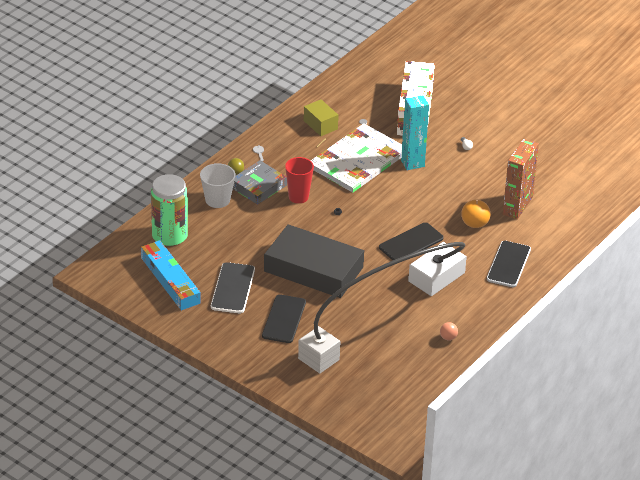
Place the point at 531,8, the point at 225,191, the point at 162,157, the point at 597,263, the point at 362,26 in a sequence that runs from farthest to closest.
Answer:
the point at 362,26
the point at 162,157
the point at 531,8
the point at 225,191
the point at 597,263

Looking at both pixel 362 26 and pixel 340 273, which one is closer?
pixel 340 273

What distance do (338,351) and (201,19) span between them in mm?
2763

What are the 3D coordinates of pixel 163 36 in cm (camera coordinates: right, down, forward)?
(-50.4, -65.5, 760.4)

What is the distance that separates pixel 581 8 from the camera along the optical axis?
6168 mm

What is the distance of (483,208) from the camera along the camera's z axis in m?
5.46

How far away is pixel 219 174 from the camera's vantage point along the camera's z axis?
18.159ft

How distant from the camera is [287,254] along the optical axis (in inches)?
209.58

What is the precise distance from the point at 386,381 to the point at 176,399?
1.38m

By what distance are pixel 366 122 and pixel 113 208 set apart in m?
1.39

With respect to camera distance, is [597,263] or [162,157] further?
[162,157]

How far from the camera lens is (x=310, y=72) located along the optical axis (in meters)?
7.48

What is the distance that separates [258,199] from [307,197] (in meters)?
0.12

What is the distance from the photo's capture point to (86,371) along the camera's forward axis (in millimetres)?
6434

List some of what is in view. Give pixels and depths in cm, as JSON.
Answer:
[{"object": "book", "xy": [357, 157], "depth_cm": 565.2}, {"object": "jar", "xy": [169, 210], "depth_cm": 533.8}]

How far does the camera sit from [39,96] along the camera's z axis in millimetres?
7349

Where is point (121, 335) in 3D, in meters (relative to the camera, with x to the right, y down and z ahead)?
(-0.550, 0.265, 6.545)

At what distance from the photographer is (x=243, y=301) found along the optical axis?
5.27m
